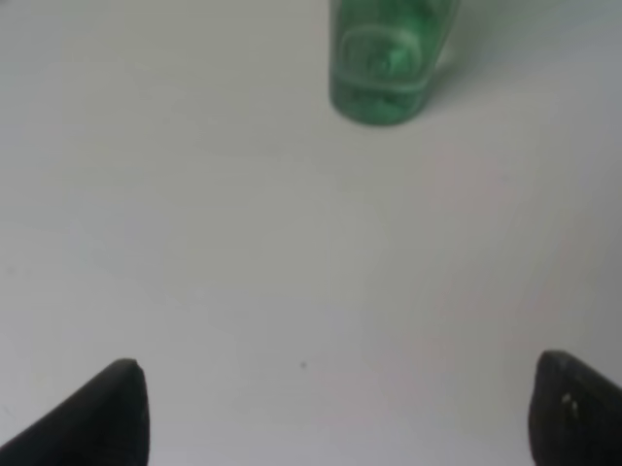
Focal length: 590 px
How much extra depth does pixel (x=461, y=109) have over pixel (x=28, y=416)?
About 9.0 cm.
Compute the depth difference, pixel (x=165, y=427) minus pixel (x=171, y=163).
About -5.7 cm.
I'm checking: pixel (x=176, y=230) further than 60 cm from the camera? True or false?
False.
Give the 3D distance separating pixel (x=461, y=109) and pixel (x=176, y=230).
About 18.6 cm.
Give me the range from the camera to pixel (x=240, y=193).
About 31.8 cm.
